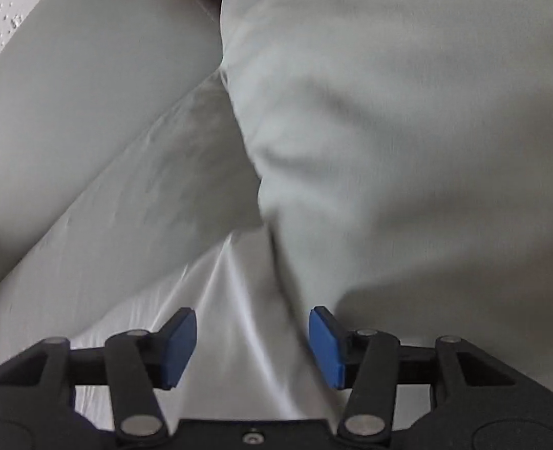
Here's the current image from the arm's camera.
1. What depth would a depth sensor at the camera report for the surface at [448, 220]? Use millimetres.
137 millimetres
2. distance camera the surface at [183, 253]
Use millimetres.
304 millimetres
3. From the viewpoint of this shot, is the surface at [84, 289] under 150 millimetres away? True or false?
False
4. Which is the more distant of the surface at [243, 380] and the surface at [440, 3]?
The surface at [243, 380]
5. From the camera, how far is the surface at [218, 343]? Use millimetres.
228 millimetres
